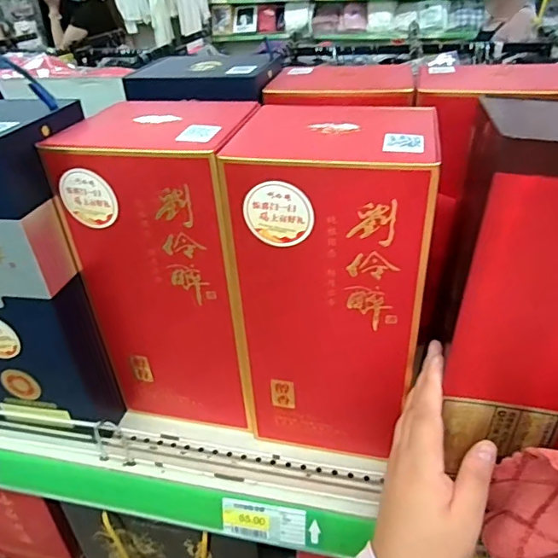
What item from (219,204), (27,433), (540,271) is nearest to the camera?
(540,271)

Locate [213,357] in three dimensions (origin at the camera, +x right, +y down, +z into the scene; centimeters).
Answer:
(-6.1, 7.3, 45.6)

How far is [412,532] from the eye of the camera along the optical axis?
0.327 m

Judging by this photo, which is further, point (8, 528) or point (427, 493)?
point (8, 528)

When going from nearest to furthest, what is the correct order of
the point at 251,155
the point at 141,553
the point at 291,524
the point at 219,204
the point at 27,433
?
1. the point at 251,155
2. the point at 219,204
3. the point at 291,524
4. the point at 27,433
5. the point at 141,553

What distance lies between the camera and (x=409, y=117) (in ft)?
1.236

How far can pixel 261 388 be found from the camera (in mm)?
449

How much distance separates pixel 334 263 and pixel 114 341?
0.248 metres

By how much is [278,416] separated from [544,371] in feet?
0.774

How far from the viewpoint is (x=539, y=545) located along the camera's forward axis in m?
0.326

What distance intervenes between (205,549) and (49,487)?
0.603 feet

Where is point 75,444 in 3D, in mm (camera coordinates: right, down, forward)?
(-205, 167, 488)

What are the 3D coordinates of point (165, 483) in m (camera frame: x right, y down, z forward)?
(-0.108, 0.196, 0.465)

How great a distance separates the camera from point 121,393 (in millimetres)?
514

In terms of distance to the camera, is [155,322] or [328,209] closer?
[328,209]

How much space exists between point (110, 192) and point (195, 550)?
42.5cm

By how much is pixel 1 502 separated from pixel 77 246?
0.398 meters

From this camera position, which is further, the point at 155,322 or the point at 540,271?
the point at 155,322

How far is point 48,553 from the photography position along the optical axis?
2.160 feet

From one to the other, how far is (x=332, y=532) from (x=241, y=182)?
311mm

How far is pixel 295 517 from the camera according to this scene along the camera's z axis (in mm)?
434

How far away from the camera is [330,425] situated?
17.87 inches

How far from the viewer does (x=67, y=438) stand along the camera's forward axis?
0.487 meters
